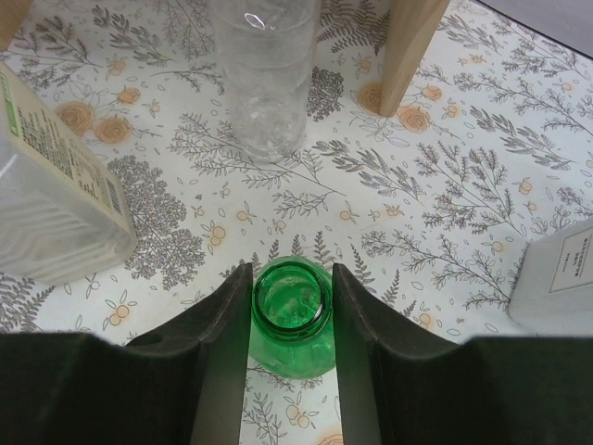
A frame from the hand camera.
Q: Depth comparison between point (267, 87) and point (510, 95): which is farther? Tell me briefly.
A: I'd go with point (510, 95).
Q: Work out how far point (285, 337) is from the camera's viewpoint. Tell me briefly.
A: 13.5 cm from the camera.
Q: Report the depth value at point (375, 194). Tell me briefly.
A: The depth is 32.4 cm.
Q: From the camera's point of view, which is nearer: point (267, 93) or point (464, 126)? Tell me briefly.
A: Point (267, 93).
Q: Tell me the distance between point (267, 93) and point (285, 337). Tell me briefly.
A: About 16.6 cm, straight-line.
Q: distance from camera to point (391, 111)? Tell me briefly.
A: Close to 34.2 cm.
